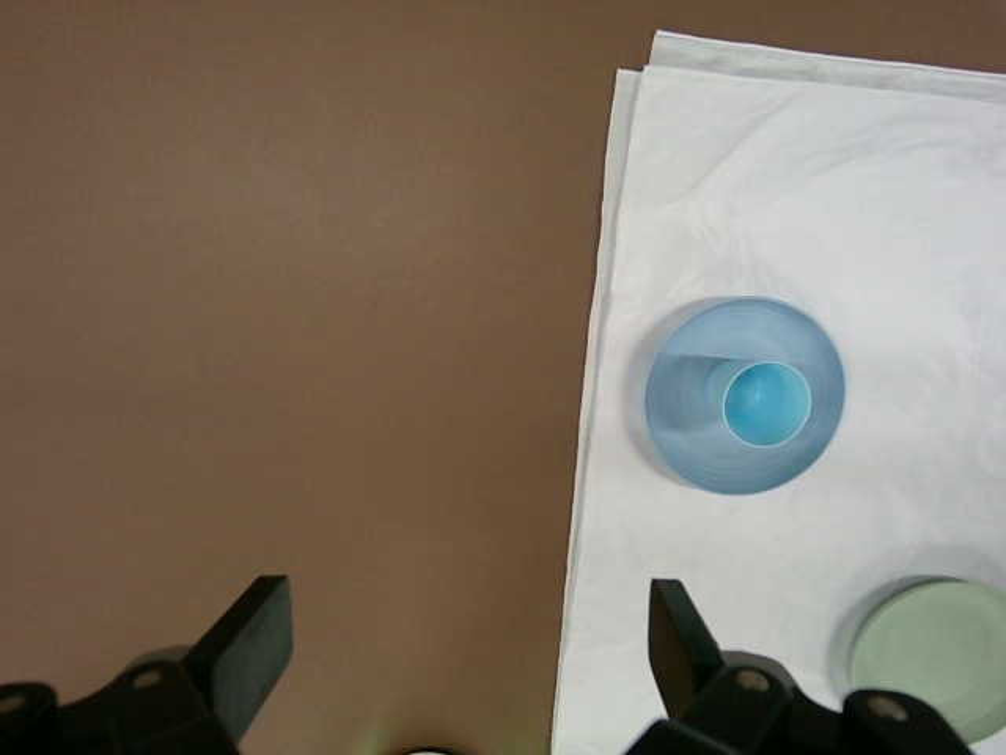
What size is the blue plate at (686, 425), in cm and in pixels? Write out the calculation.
Real size: about 19.5 cm
Edges: (643, 396), (844, 396)
Apparent size = 844 - 643 = 201 px
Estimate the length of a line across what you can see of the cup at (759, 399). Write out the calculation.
Real size: about 7.8 cm
Edges: (759, 360), (759, 445)
Apparent size = 445 - 360 = 85 px
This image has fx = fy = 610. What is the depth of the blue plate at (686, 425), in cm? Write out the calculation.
Depth = focal length * real size / apparent size = 610 * 19.5 / 201 = 59.2 cm
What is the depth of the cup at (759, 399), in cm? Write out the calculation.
Depth = focal length * real size / apparent size = 610 * 7.8 / 85 = 56.0 cm
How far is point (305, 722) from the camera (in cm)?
68.8
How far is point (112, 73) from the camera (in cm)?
56.5
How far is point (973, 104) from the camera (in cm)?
56.1
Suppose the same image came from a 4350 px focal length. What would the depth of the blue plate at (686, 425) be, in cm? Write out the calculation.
Depth = focal length * real size / apparent size = 4350 * 19.5 / 201 = 422.0 cm
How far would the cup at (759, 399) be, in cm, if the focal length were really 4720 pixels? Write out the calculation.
Depth = focal length * real size / apparent size = 4720 * 7.8 / 85 = 433.1 cm
